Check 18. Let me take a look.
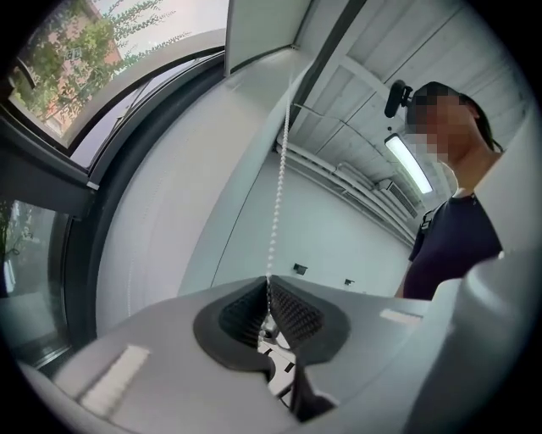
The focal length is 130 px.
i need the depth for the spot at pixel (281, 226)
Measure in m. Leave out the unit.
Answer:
1.88
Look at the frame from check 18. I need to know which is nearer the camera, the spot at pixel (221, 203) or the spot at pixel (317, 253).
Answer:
spot at pixel (221, 203)
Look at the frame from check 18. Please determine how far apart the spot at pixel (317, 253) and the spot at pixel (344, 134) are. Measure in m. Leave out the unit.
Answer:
1.83
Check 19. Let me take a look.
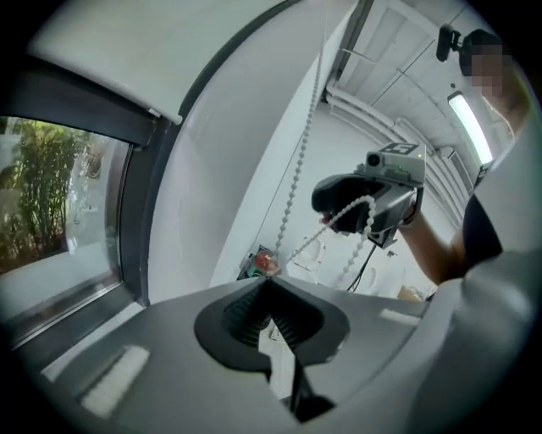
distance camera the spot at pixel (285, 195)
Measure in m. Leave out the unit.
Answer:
1.66
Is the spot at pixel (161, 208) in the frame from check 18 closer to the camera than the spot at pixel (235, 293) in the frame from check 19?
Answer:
no
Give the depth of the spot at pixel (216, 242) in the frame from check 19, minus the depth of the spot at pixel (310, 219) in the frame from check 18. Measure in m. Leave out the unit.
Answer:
-1.75
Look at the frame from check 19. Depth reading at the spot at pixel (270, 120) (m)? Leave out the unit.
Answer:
0.22
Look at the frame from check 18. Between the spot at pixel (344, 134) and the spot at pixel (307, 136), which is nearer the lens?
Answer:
spot at pixel (344, 134)
